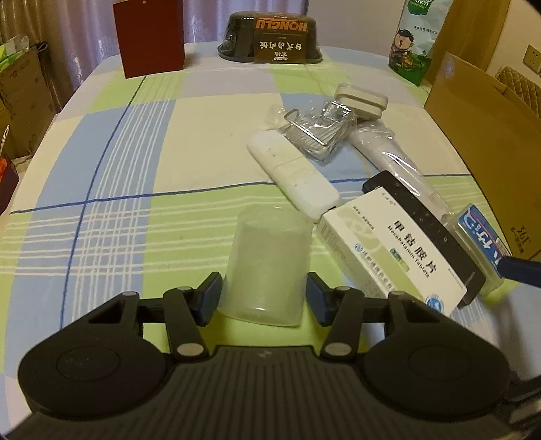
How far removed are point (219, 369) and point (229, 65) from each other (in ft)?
1.458

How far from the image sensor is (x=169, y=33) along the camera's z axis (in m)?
0.299

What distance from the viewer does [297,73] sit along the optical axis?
37.8 centimetres

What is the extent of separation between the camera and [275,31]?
35.6 cm

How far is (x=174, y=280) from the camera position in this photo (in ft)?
0.539

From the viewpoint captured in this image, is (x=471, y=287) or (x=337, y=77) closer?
(x=471, y=287)

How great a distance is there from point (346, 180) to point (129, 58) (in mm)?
385

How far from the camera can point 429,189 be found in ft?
0.732

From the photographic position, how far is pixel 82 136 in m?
0.249

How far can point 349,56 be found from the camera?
48.3 centimetres

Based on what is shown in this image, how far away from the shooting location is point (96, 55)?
0.939 meters

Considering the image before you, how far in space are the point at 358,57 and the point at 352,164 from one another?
1.403 ft

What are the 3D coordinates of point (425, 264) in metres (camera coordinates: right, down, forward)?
(0.120, 0.036, 0.158)

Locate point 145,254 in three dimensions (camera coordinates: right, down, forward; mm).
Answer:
(-90, 29, 174)

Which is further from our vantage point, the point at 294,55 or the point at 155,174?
the point at 294,55

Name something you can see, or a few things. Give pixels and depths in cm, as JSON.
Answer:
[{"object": "translucent cup", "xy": [267, 264], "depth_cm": 14.1}]

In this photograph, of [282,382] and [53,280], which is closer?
[282,382]

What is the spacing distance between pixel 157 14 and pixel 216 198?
12.57 inches
